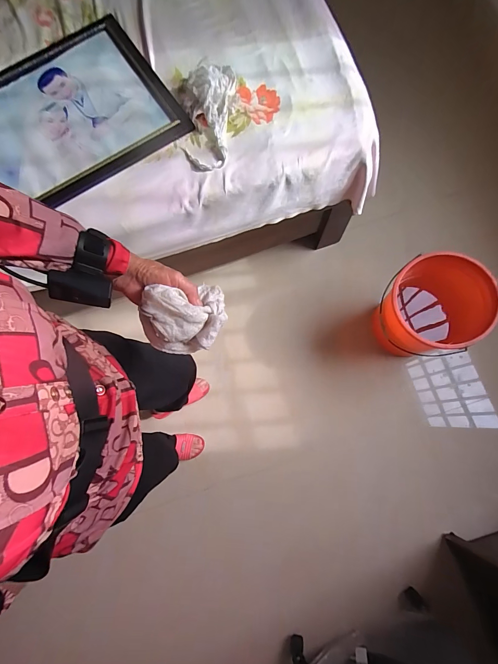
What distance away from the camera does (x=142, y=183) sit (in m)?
0.889

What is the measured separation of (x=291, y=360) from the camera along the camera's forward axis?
1.213 m

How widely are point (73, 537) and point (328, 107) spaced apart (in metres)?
1.124

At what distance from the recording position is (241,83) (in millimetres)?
954

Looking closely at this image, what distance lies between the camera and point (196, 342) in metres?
0.450

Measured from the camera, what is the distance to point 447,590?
0.952 metres

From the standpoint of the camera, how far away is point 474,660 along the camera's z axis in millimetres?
797

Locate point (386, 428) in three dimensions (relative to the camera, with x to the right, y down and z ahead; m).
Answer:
(0.506, 0.372, 1.148)

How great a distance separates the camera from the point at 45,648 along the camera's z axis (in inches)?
45.25

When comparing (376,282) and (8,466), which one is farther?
(376,282)

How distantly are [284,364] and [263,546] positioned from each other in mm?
711

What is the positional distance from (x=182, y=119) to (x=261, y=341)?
73.8 cm

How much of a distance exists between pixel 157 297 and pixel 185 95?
2.606 ft

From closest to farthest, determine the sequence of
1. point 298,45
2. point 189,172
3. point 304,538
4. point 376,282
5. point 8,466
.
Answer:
1. point 8,466
2. point 189,172
3. point 298,45
4. point 304,538
5. point 376,282

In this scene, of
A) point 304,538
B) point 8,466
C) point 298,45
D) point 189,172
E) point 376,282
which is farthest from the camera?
point 376,282

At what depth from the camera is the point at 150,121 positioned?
3.062 feet

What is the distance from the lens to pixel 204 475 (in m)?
1.119

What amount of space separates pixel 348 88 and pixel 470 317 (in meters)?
0.787

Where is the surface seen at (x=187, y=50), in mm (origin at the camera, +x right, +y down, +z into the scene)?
(-173, -758, 962)

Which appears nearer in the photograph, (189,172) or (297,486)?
(189,172)

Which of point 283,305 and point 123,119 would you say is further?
point 283,305

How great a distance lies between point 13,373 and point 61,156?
3.013 feet

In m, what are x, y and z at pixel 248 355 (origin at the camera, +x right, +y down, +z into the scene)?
(-0.004, 0.107, 1.230)
